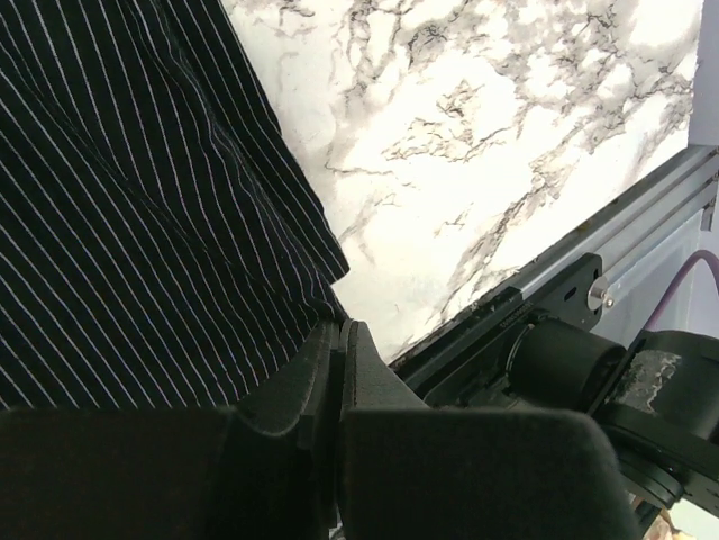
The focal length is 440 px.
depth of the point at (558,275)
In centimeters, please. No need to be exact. ~34 centimeters.
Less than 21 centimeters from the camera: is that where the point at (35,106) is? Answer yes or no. Yes.
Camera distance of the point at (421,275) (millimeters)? ~252 millimeters.
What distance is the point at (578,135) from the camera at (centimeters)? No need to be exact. ~30 centimeters.
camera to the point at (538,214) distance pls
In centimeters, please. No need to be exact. ~30 centimeters.
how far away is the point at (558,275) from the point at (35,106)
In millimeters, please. ~326 millimeters.
